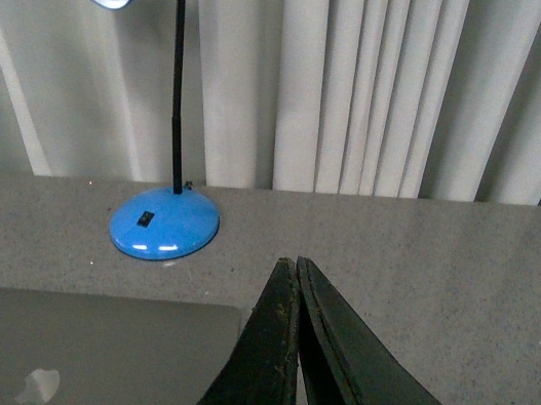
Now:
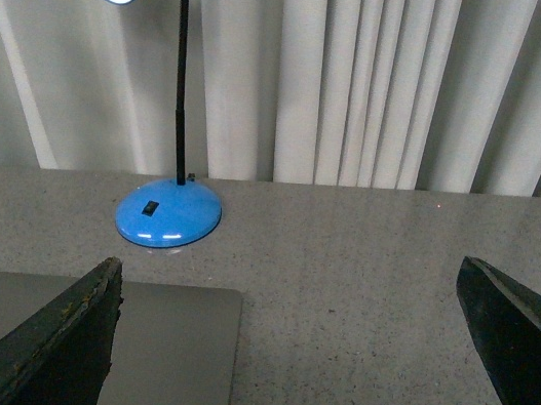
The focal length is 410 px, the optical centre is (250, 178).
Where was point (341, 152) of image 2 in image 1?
[342, 160]
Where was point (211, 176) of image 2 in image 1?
[209, 184]
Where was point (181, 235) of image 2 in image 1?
[177, 246]
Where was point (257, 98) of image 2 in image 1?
[256, 105]
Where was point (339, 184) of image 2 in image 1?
[340, 192]
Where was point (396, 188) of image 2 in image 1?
[399, 196]
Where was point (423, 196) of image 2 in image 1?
[426, 205]
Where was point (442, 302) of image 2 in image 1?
[448, 319]
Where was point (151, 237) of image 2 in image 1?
[146, 248]
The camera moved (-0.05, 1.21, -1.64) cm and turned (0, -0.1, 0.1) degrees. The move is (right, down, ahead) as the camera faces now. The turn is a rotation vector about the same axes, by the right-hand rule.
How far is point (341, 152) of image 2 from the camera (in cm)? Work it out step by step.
Same point in image 1: (342, 160)
Lens distortion: small
Without the rotation = (342, 160) rotated by (0, 0.1, -0.1) degrees = (343, 160)
Shift in y = 160 − 152 = 8 px, too small to triangulate
Depth by eye ≈ 59.6 cm
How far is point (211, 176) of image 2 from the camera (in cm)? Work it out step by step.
Same point in image 1: (209, 184)
Lens distortion: small
Without the rotation = (209, 184) rotated by (0, 0.1, -0.1) degrees = (210, 184)
Shift in y = 184 − 176 = 8 px, too small to triangulate
Depth by eye ≈ 64.8 cm
